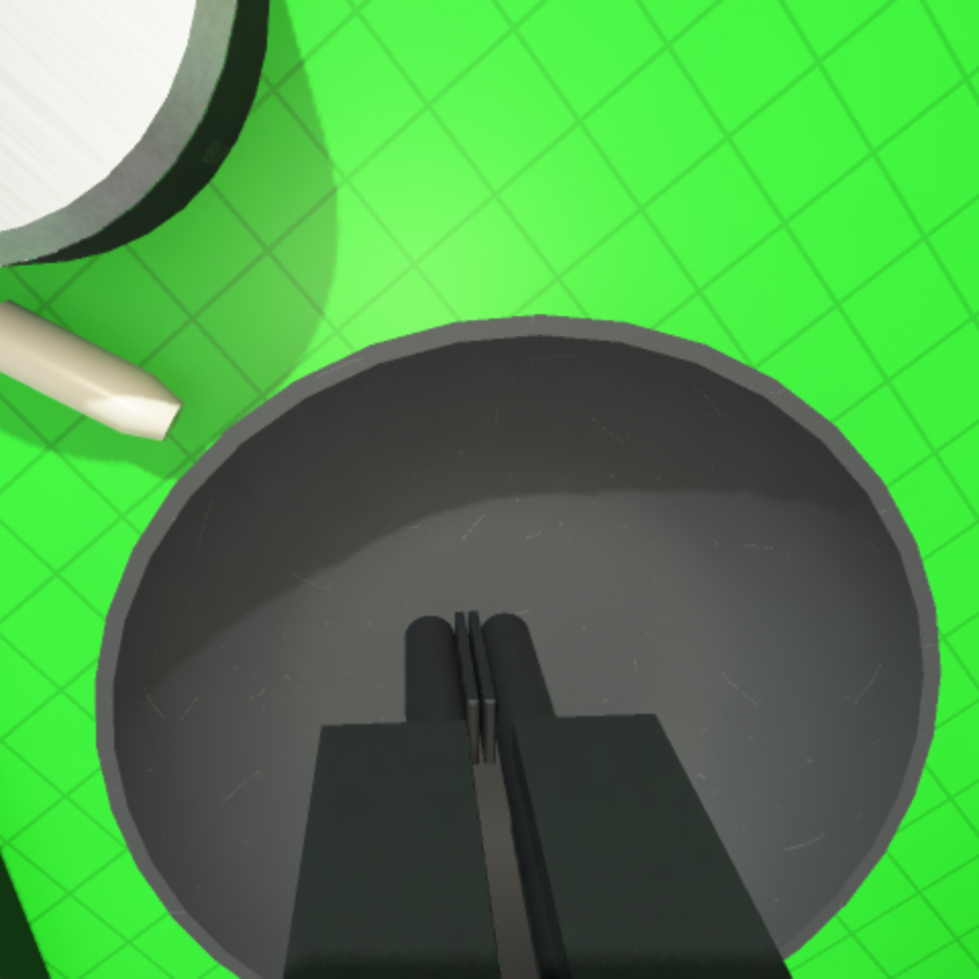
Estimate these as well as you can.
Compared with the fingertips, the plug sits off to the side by 7.5 centimetres left.
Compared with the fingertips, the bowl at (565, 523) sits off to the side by 2.0 centimetres right.
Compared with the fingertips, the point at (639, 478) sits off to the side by 3.3 centimetres right.
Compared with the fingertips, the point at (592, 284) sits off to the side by 2.4 centimetres right.
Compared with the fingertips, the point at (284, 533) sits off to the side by 3.3 centimetres left.
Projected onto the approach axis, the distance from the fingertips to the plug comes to 0.7 centimetres.
